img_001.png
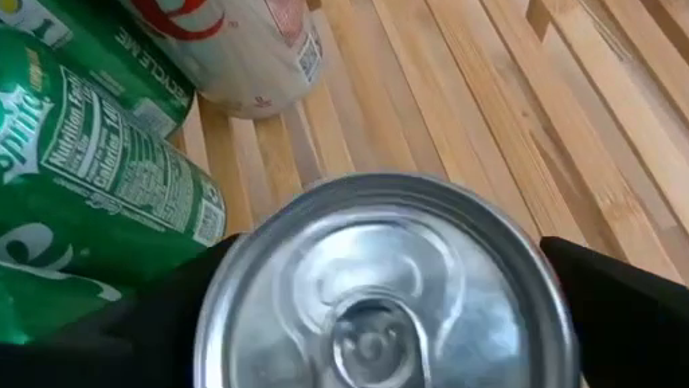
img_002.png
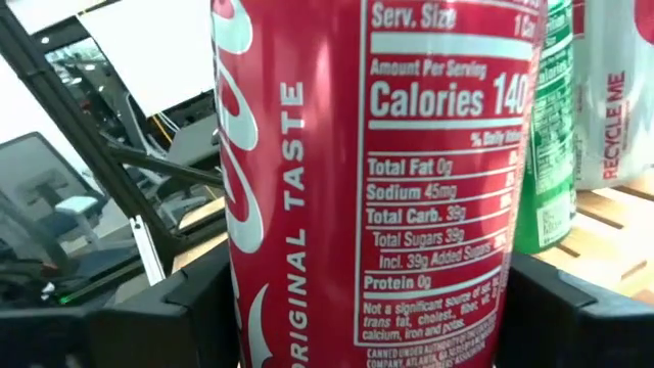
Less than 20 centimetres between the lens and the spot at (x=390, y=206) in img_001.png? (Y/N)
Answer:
Y
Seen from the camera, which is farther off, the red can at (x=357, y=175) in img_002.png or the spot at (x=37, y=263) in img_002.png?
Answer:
The spot at (x=37, y=263) in img_002.png
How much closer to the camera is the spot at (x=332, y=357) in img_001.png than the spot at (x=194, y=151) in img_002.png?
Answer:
98.2 centimetres
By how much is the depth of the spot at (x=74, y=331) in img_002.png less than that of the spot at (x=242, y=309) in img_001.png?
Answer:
3.9 centimetres
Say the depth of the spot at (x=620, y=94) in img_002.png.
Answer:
15.2 centimetres
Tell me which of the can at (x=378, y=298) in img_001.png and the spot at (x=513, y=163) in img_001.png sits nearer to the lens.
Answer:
The can at (x=378, y=298) in img_001.png
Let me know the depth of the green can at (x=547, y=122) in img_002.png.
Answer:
13.6 centimetres
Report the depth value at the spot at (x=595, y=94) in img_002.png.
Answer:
15.6 centimetres
